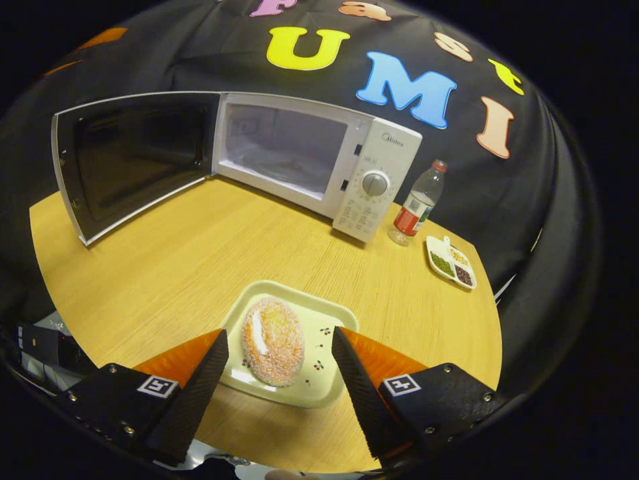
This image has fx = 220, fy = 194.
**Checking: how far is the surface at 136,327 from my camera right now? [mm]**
Approximately 145 mm.

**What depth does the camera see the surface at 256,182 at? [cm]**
42.1 cm, roughly.

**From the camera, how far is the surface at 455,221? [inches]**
It's roughly 28.0 in from the lens.

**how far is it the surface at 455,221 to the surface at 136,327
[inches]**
Looks like 37.1 in.

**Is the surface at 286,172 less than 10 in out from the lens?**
no

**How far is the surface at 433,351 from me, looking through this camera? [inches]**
I'd say 9.8 in.

